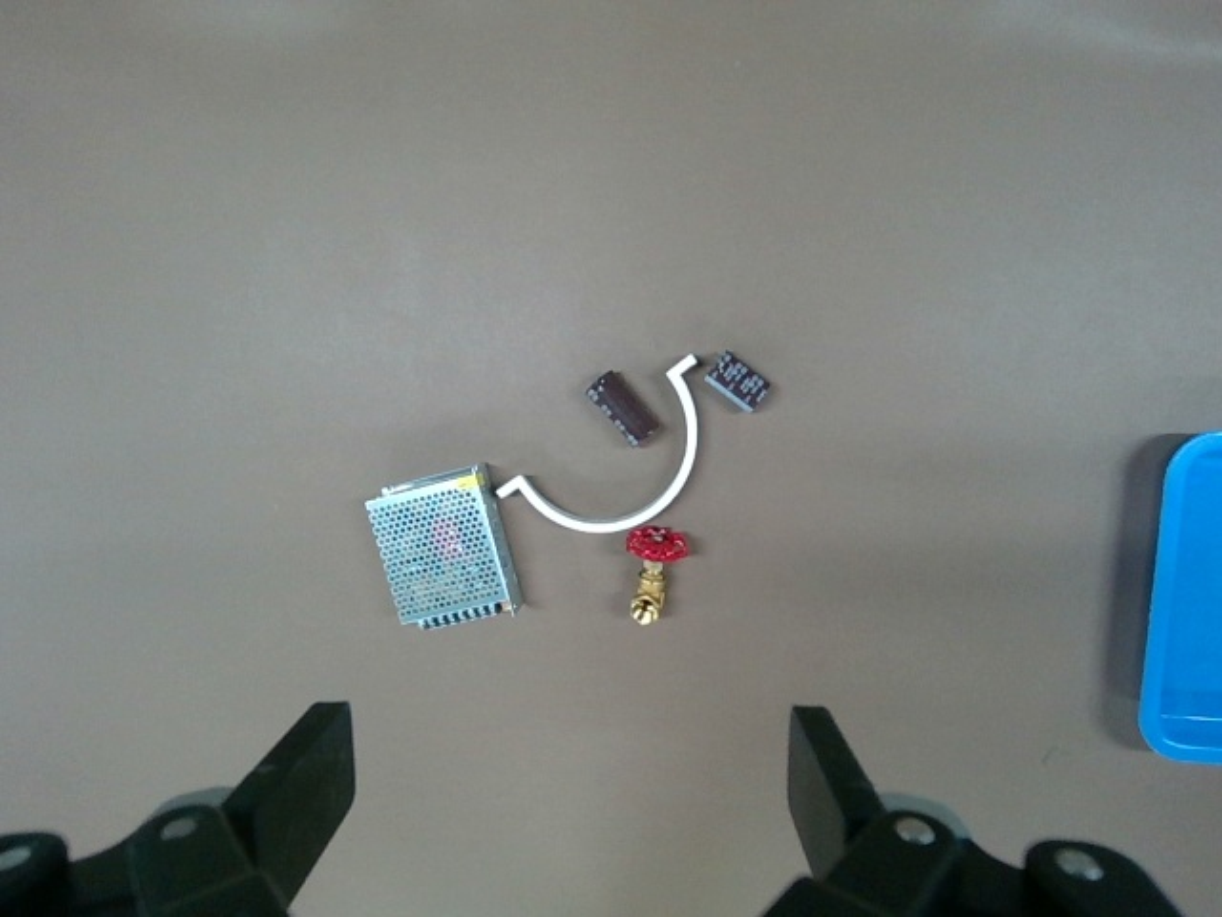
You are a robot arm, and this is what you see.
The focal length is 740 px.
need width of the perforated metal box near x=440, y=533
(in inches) Just about 4.1 inches.
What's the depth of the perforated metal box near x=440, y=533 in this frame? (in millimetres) Depth: 611 millimetres.
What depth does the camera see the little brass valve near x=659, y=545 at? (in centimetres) Close to 59.8 centimetres.
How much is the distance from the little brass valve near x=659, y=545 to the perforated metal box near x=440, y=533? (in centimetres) Somewhere around 18.1 centimetres.
